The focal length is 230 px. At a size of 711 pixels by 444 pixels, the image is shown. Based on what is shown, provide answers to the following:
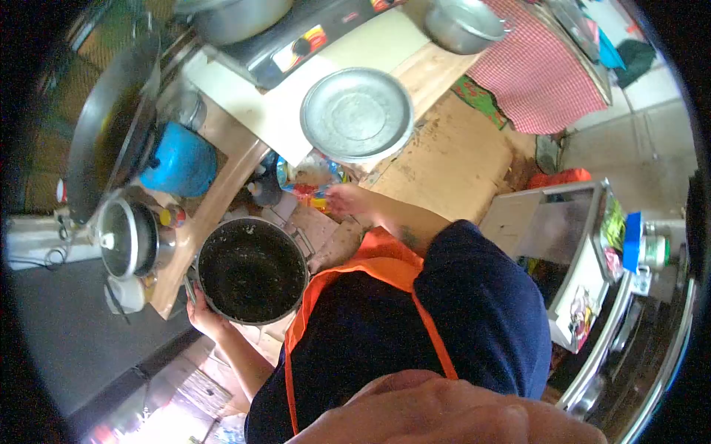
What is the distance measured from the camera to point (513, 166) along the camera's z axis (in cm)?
119.7

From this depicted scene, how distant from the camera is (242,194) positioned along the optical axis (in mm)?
895

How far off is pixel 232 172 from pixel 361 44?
0.572m

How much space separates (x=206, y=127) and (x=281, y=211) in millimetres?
598

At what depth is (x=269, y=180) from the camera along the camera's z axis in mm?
1018

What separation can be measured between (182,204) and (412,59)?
2.893 ft

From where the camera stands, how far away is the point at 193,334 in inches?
22.98

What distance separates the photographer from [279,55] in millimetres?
431

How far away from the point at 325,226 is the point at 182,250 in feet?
2.265

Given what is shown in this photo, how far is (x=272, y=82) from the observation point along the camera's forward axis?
1.569ft

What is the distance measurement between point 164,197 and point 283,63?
0.600m

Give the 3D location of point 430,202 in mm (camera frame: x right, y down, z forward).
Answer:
(418, -142, 1244)

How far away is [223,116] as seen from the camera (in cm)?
63.0

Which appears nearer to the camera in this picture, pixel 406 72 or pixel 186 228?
pixel 406 72

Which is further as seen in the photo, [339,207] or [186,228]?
[186,228]

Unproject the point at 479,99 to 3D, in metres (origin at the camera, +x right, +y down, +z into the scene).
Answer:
(0.822, -0.857, 1.186)

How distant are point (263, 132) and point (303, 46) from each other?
0.263 meters

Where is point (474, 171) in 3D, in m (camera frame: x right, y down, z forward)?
(0.692, -0.331, 1.193)

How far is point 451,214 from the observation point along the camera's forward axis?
50.00 inches

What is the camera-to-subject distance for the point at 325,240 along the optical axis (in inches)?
44.47
